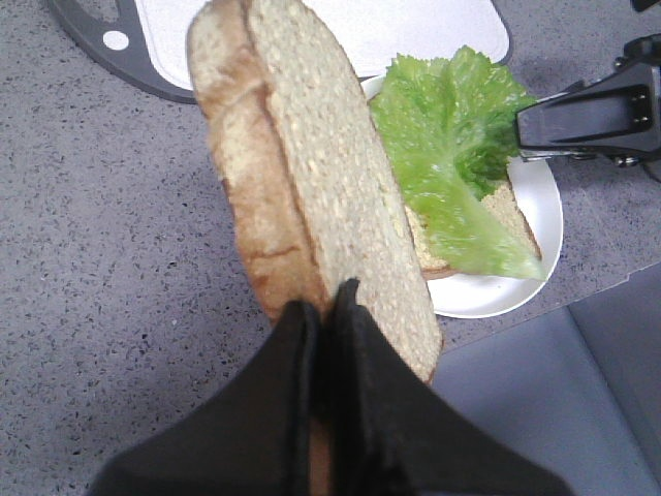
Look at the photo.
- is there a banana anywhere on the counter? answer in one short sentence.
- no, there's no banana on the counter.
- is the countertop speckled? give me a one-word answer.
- yes
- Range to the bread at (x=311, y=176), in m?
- 0.13 m.
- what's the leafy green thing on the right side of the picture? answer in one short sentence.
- it's a piece of lettuce.
